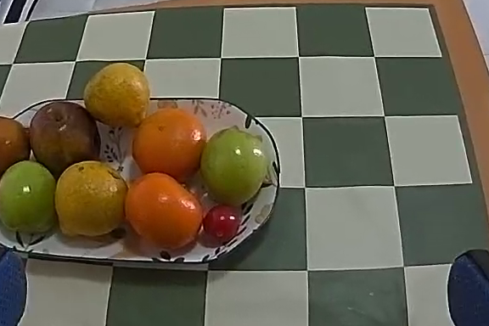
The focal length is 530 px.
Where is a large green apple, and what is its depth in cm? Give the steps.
Position in the image: (236, 161)
Edge pixels: (222, 202), (245, 131)
Span in the image = √((245 - 222)² + (202 - 131)²) = 75 px
True span ≈ 6.0 cm
Distance from the camera = focal length · true span / span in the image = 530 · 6.0 / 75 = 42.4 cm
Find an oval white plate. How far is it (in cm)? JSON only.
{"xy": [217, 115], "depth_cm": 48.0}
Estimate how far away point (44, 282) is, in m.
0.414
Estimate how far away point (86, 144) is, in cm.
43.9
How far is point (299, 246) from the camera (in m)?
0.422
